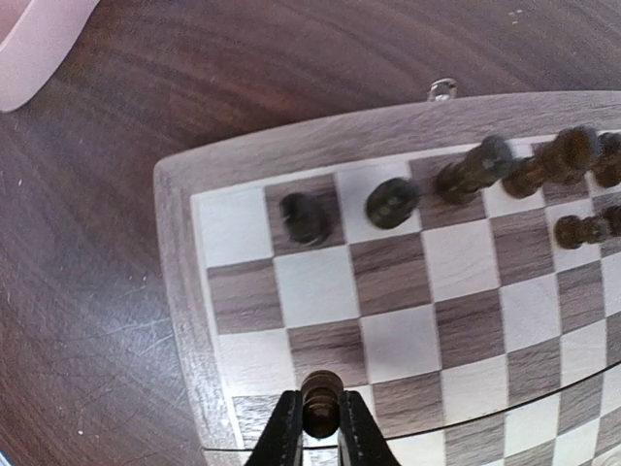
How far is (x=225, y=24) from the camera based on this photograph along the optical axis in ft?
0.56

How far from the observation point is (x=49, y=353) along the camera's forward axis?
172 mm

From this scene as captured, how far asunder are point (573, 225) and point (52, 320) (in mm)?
307

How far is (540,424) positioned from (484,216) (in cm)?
10.8

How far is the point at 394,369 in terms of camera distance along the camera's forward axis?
125 mm

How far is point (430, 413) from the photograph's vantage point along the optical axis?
0.12 meters

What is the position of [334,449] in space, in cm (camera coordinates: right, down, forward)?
(0.8, 9.8, 12.5)

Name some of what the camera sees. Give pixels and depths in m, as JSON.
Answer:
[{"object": "tiny dark wooden chessman", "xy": [321, 390], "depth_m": 0.091}]

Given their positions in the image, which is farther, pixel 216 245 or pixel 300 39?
pixel 300 39

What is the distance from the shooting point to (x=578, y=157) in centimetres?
7.7

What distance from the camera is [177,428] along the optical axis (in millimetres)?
159

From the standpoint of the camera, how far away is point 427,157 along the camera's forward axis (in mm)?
130

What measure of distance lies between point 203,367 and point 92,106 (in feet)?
0.61

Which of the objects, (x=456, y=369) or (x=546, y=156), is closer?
(x=546, y=156)

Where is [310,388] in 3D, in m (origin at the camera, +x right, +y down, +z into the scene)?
(-0.002, 0.049, 0.094)

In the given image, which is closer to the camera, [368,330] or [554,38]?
[368,330]

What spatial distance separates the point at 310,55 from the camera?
164mm

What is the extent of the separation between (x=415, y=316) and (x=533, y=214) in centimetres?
7.0
